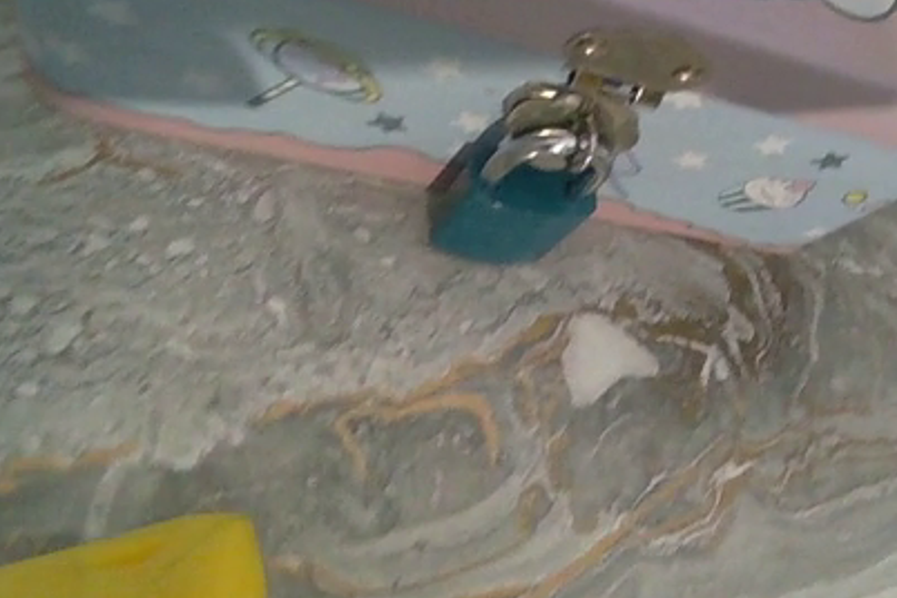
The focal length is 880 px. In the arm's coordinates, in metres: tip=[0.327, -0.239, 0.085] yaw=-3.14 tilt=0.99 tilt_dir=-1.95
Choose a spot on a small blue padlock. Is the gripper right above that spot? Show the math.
Small blue padlock: pixel (512, 197)
Where the gripper would land: (401, 584)
Gap right in the image ≈ 0.005 m
Gap up in the image ≈ 0.062 m
Image right, in the arm's axes = (cos(yaw), sin(yaw)) = (cos(-3.14), sin(-3.14)) = (-1.000, -0.002)
Image up, in the arm's axes = (-sin(yaw), cos(yaw)) = (0.002, -1.000)
Move = gap right · image right + gap up · image up = 0.005 · (-1.000, -0.002) + 0.062 · (0.002, -1.000) = (-0.005, -0.062) m
Target = tip + move = (0.327, -0.239) + (-0.005, -0.062) = (0.322, -0.301) m
Length of the move = √((-0.005)² + (-0.062)²) = 0.062 m
Lined up (within 0.02 m)? 0.062 ≥ 0.02, so no
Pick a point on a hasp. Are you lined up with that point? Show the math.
Hasp: pixel (630, 54)
Where the gripper would land: (401, 584)
Gap right in the image ≈ 0.007 m
Gap up in the image ≈ 0.068 m
Image right, in the arm's axes = (cos(yaw), sin(yaw)) = (cos(-3.14), sin(-3.14)) = (-1.000, -0.002)
Image up, in the arm's axes = (-sin(yaw), cos(yaw)) = (0.002, -1.000)
Move = gap right · image right + gap up · image up = 0.007 · (-1.000, -0.002) + 0.068 · (0.002, -1.000) = (-0.007, -0.068) m
Target = tip + move = (0.327, -0.239) + (-0.007, -0.068) = (0.320, -0.307) m
Length of the move = √((-0.007)² + (-0.068)²) = 0.068 m
Lined up (within 0.02 m)? 0.068 ≥ 0.02, so no
